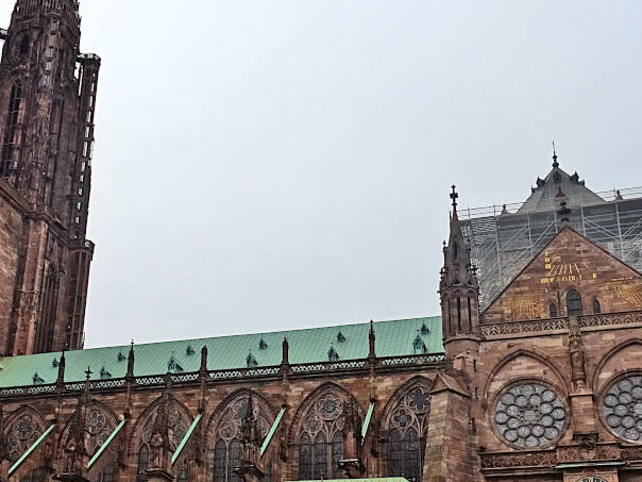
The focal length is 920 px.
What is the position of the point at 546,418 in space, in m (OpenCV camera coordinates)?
(9.67, 7.69, 40.04)

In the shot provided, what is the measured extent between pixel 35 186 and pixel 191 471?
3510cm

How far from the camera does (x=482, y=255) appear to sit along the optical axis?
45.9 m

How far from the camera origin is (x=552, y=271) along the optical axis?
142 feet

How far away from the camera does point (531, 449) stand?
3874 centimetres

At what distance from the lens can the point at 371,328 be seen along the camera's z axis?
5221cm

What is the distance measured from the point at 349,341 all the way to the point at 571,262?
1641 centimetres

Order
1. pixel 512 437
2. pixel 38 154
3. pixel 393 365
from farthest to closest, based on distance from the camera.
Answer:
pixel 38 154 → pixel 393 365 → pixel 512 437

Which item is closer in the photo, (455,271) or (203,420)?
(455,271)

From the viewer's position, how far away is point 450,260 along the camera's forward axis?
142ft

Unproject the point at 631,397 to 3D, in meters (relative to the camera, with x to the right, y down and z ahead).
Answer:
(13.07, 6.67, 39.73)

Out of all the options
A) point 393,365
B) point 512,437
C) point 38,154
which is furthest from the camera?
point 38,154

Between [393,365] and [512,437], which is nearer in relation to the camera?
[512,437]

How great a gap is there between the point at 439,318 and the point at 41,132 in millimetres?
38761

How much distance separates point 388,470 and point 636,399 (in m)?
12.9

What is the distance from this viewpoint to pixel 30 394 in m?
55.5

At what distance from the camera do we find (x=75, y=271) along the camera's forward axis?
75.2 metres

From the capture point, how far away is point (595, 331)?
1618 inches

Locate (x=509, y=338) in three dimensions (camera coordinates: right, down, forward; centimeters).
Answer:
(842, 446, 4206)

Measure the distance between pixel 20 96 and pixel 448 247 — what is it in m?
47.3

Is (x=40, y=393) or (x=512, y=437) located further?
(x=40, y=393)

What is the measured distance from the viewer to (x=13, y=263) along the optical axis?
6876 cm

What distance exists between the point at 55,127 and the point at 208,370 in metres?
33.8
